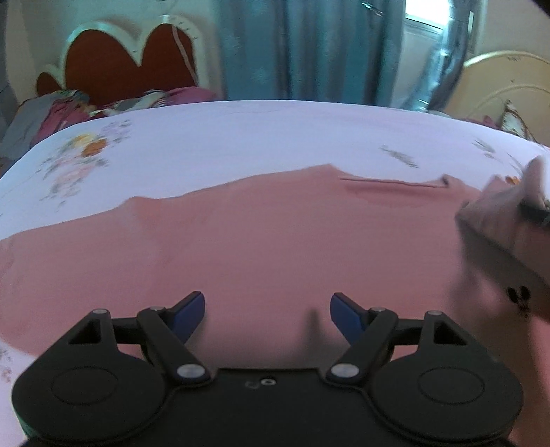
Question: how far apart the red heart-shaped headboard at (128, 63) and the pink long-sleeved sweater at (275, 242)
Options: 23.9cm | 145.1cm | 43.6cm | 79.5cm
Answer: 145.1cm

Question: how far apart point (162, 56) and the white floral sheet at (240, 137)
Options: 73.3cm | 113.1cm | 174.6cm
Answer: 113.1cm

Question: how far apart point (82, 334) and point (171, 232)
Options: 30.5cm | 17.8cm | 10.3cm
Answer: 17.8cm

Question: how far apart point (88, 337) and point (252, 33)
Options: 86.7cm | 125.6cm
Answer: 125.6cm

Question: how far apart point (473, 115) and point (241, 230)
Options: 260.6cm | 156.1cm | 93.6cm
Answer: 156.1cm

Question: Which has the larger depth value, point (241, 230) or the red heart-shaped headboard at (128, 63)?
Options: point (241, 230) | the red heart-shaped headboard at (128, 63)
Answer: the red heart-shaped headboard at (128, 63)

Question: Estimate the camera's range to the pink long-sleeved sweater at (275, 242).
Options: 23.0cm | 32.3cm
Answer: 23.0cm

